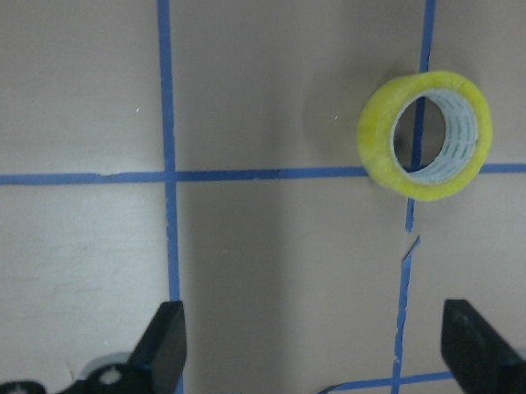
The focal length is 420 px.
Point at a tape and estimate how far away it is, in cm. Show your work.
Pixel: (462, 104)
Edge pixels: (357, 146), (491, 127)
Size in pixels = √((491 − 357)² + (146 − 127)²) = 135 px
Actual size ≈ 11.9 cm
Distance = focal length × actual size ÷ size in pixels = 420 × 11.9 ÷ 135 = 37.0 cm
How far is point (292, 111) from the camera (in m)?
0.39
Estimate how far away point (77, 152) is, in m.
0.37
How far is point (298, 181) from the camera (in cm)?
40.7
